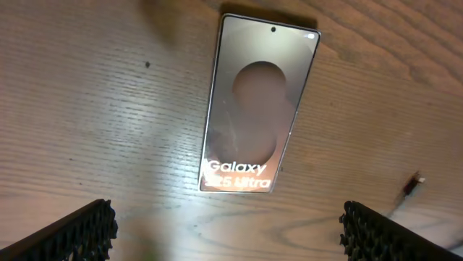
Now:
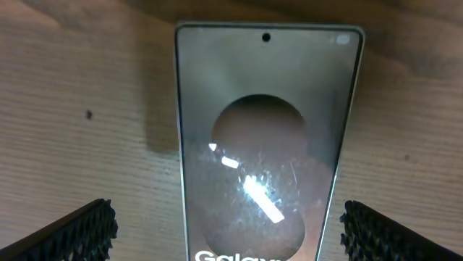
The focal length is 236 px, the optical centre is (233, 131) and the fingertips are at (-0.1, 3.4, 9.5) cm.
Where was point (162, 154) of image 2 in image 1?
[193, 96]
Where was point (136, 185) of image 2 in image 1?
[171, 117]
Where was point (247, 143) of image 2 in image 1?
[253, 91]
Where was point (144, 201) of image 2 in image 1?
[174, 128]
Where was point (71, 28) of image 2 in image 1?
[148, 3]
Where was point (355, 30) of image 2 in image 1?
[317, 32]
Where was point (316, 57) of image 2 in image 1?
[296, 44]
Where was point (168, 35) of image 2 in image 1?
[213, 18]
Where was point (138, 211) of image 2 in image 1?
[169, 136]
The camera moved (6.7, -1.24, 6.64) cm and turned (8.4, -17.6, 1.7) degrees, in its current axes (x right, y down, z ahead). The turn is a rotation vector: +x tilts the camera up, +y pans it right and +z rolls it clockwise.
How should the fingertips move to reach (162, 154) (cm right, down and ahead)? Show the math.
Match in image 1: (193, 96)
Lens distortion: small
Corrected for the turn = (193, 96) rotated by (-8.4, 17.6, -1.7) degrees = (266, 131)
Disparity in x = 266 - 162 = 104 px
Pixels from centre = 266 - 233 = 33 px
Depth = (focal length * move right - pixels from centre * move ahead) / disparity = (236 * 6.7 - 33 * 6.64) / 104 = (1581.2 - 219.12) / 104 = 1362.08 / 104 = 13.1 cm
Right of the camera = (x - centre x) * depth / focal length = (162 - 233) * 13.1 / 236 = -3.9 cm
Down from the camera = (y - centre y) * depth / focal length = (154 - 131) * 13.1 / 236 = 1.3 cm
Offset = (right, down, depth) - fingertips = (-3.9, 1.3, 13.1) - (-0.1, 3.4, 9.5) = (-3.8, -2.1, 3.6) cm
Between the fingers? no
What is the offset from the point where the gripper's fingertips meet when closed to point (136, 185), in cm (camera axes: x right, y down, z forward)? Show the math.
Match in image 1: (171, 117)
Lens distortion: small
Corrected for the turn = (171, 117) rotated by (-8.4, 17.6, -1.7) degrees = (245, 153)
Disparity in x = 245 - 136 = 109 px
Pixels from centre = 245 - 233 = 12 px
Depth = (focal length * move right - pixels from centre * move ahead) / disparity = (236 * 6.7 - 12 * 6.64) / 109 = (1581.2 - 79.68) / 109 = 1501.52 / 109 = 13.8 cm
Right of the camera = (x - centre x) * depth / focal length = (136 - 233) * 13.8 / 236 = -5.7 cm
Down from the camera = (y - centre y) * depth / focal length = (185 - 131) * 13.8 / 236 = 3.2 cm
Offset = (right, down, depth) - fingertips = (-5.7, 3.2, 13.8) - (-0.1, 3.4, 9.5) = (-5.6, -0.2, 4.3) cm
Between the fingers? no
